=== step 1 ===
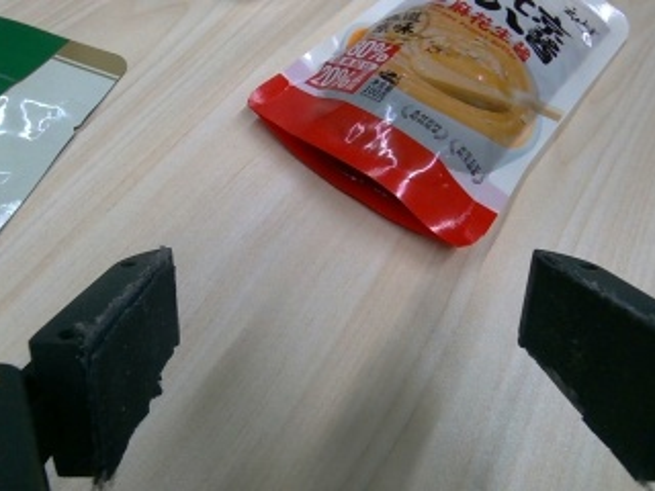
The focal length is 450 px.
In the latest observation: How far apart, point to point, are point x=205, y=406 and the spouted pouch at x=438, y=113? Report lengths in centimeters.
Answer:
11.5
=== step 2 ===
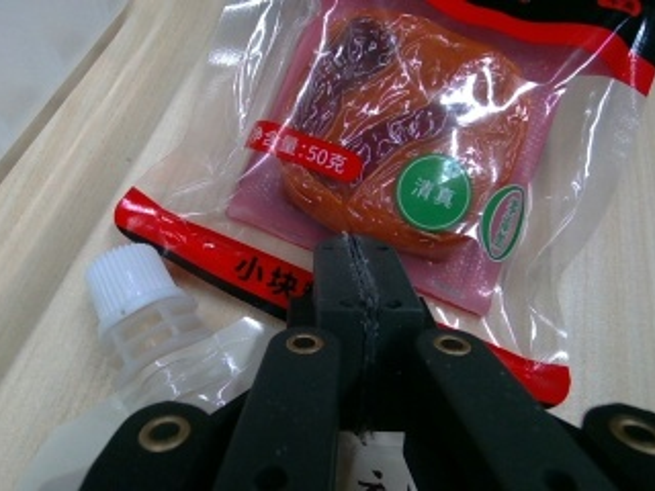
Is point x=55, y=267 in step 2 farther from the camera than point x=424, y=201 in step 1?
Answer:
No.
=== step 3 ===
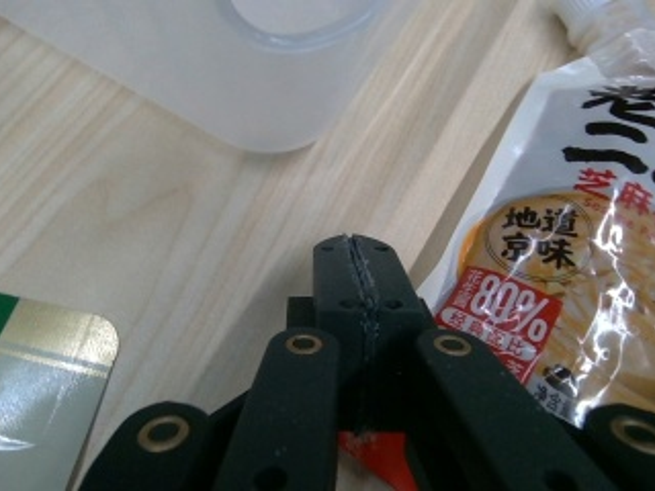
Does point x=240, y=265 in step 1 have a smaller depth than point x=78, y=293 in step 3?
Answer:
No.
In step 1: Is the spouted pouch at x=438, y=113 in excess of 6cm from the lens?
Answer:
Yes.
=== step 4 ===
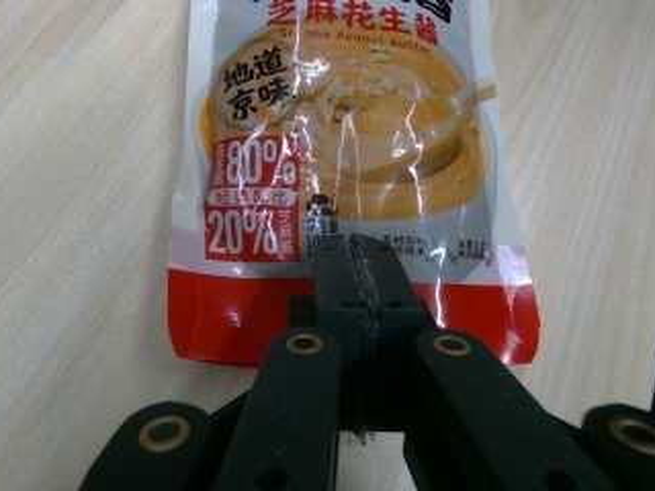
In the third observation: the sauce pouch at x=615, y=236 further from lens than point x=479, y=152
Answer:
No.
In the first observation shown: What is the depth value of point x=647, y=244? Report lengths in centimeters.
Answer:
15.6
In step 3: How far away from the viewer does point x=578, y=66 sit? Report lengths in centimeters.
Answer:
13.9
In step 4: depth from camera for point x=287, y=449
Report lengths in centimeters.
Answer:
5.0
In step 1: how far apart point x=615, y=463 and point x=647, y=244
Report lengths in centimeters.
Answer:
7.6
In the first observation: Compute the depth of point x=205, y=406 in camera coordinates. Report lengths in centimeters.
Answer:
11.7
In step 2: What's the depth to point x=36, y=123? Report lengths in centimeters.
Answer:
12.3
